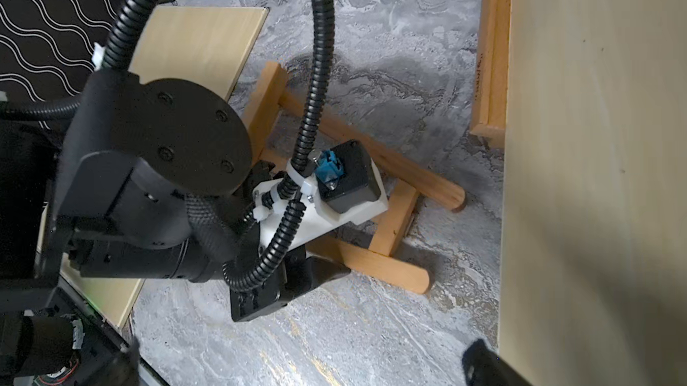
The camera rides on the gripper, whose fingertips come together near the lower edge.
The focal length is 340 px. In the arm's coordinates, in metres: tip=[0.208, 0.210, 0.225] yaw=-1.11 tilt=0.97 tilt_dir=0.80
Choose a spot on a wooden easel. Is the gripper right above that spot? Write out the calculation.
Wooden easel: pixel (373, 260)
Spot straight below the gripper: (424, 356)
Offset right in the picture ≈ -0.028 m
Offset up in the picture ≈ 0.069 m
Picture right, in the arm's axes = (cos(yaw), sin(yaw)) = (cos(-1.11), sin(-1.11)) = (0.445, -0.896)
Picture up, in the arm's axes = (-sin(yaw), cos(yaw)) = (0.896, 0.445)
Move = offset right * picture right + offset up * picture up = -0.028 * (0.445, -0.896) + 0.069 * (0.896, 0.445) = (0.049, 0.056) m
New position = tip + move = (0.208, 0.210) + (0.049, 0.056) = (0.257, 0.266) m
Distance to move = sqrt(0.049^2 + 0.056^2) = 0.074 m
Lined up (within 0.02 m)? 0.074 >= 0.02, so no
